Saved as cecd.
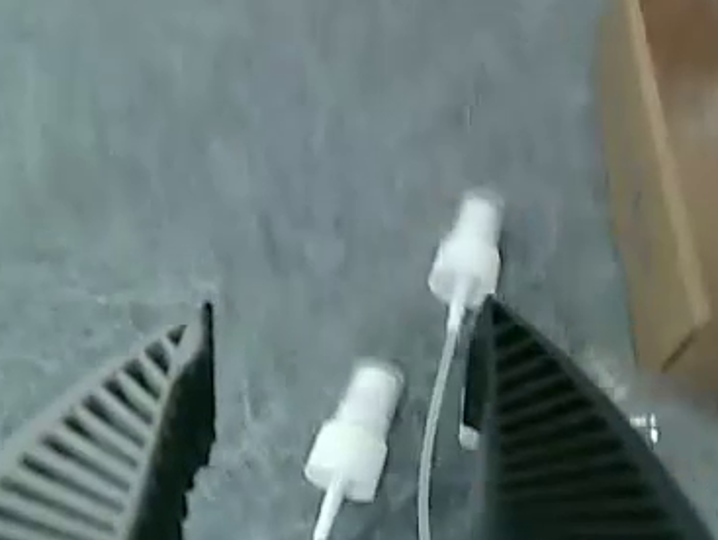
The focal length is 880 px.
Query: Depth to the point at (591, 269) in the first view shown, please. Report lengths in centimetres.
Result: That's 30.0 cm.
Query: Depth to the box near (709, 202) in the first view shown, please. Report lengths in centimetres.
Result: Somewhere near 32.4 cm.
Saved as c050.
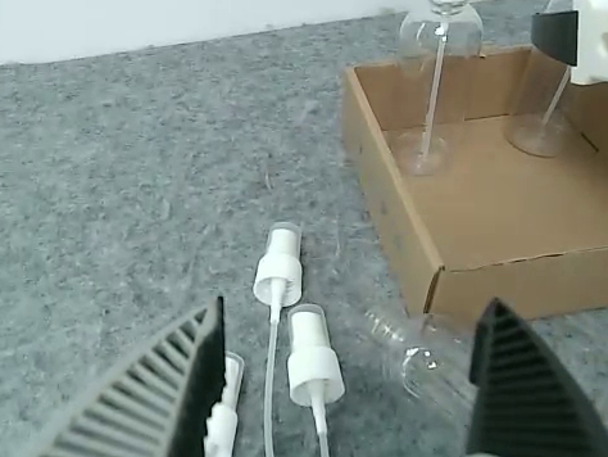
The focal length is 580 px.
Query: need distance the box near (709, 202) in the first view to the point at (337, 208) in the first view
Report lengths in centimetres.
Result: Best guess: 13.4 cm.
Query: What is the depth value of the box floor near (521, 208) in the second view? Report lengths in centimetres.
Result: Roughly 30.1 cm from the viewpoint.
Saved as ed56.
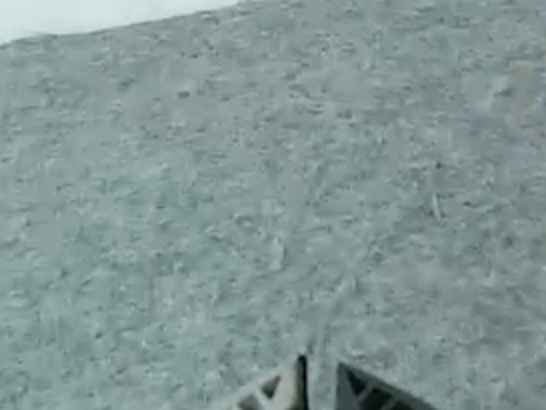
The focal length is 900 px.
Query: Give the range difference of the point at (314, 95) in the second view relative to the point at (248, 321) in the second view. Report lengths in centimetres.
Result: The point at (314, 95) in the second view is 10.1 cm farther back.
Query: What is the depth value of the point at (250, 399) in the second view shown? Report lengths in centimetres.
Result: It's roughly 23.2 cm from the lens.
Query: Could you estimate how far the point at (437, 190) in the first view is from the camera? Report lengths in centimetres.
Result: That's 31.2 cm.
